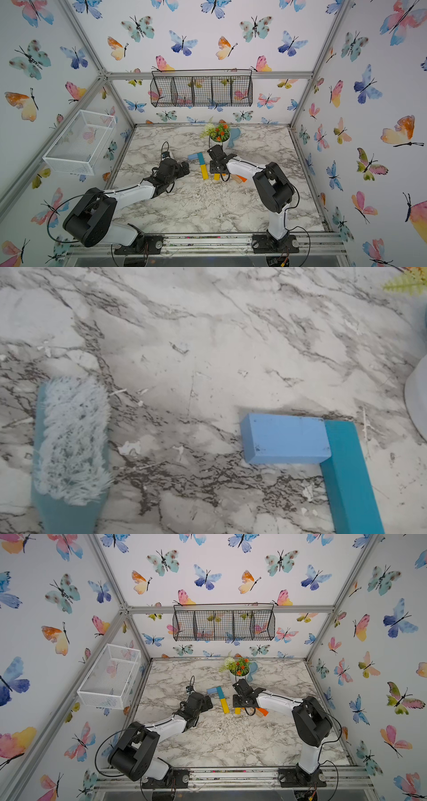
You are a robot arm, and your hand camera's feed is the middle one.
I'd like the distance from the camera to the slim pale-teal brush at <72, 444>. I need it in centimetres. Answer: The slim pale-teal brush at <72, 444> lies at roughly 15.8 centimetres from the camera.
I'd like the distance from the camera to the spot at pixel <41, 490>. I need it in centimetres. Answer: The spot at pixel <41, 490> lies at roughly 14.7 centimetres from the camera.
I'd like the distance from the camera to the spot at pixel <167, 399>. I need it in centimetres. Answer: The spot at pixel <167, 399> lies at roughly 20.6 centimetres from the camera.
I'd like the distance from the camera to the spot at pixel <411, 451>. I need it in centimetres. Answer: The spot at pixel <411, 451> lies at roughly 25.9 centimetres from the camera.
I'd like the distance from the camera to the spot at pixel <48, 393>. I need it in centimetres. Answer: The spot at pixel <48, 393> lies at roughly 17.2 centimetres from the camera.
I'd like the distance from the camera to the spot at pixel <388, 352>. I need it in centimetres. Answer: The spot at pixel <388, 352> lies at roughly 31.3 centimetres from the camera.
